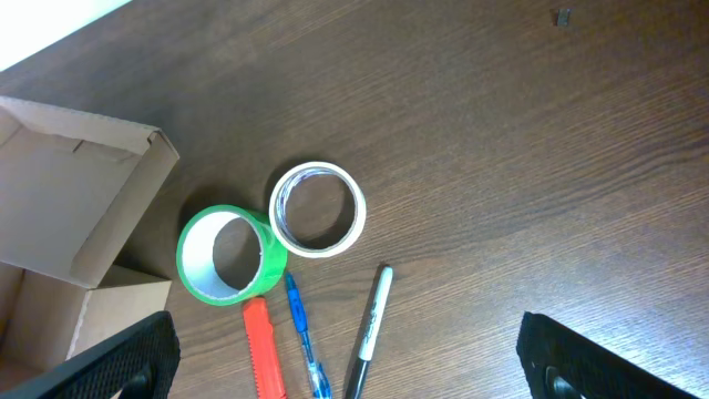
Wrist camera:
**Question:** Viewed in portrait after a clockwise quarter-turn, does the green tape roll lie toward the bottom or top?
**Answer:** top

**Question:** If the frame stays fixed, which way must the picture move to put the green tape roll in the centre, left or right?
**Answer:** right

